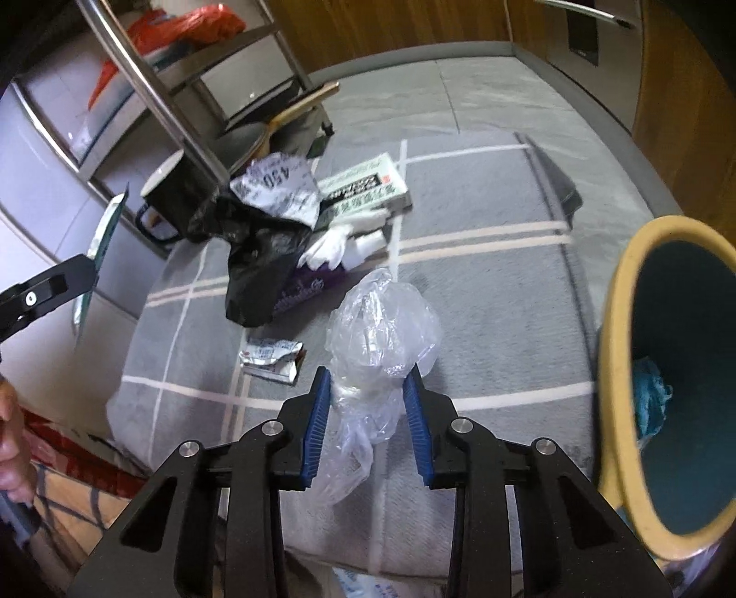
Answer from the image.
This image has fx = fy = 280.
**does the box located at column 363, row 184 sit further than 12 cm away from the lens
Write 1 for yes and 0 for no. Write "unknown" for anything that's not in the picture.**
1

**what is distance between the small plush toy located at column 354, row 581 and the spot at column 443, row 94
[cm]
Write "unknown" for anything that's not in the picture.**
unknown

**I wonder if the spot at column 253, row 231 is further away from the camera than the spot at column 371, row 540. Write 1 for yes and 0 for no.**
1

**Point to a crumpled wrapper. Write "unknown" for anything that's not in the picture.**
column 271, row 359

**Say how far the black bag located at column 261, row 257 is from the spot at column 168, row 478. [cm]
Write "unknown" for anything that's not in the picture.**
~17 cm

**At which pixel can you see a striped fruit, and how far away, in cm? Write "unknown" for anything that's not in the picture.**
unknown

